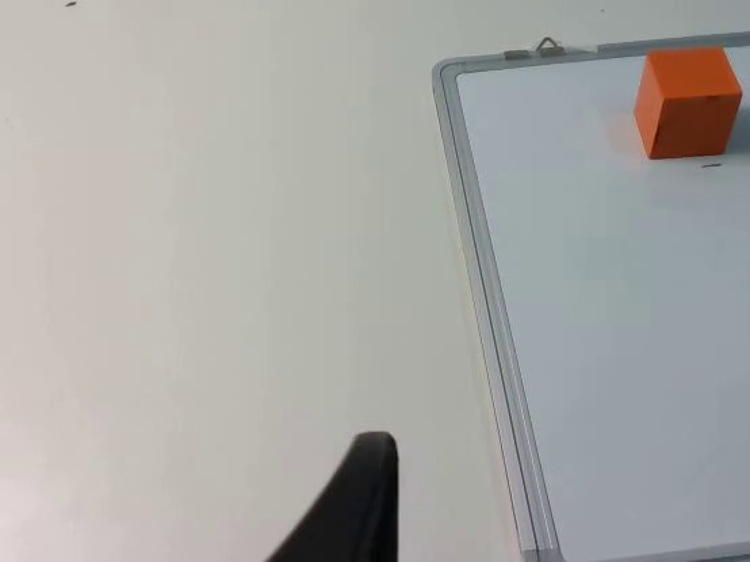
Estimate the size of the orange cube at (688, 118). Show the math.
True span ≈ 6.8 cm
Edge pixels: (685, 49), (691, 156)
Span in pixels = √((691 - 685)² + (156 - 49)²) = 107 px
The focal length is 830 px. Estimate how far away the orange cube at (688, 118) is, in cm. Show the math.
Depth = focal length · true span / span in pixels = 830 · 6.8 / 107 = 52.7 cm
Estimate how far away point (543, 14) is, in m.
0.68
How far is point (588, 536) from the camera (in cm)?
38.4
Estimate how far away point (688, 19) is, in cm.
67.0
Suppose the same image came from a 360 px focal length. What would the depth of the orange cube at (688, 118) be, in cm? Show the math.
Depth = focal length · true span / span in pixels = 360 · 6.8 / 107 = 22.9 cm
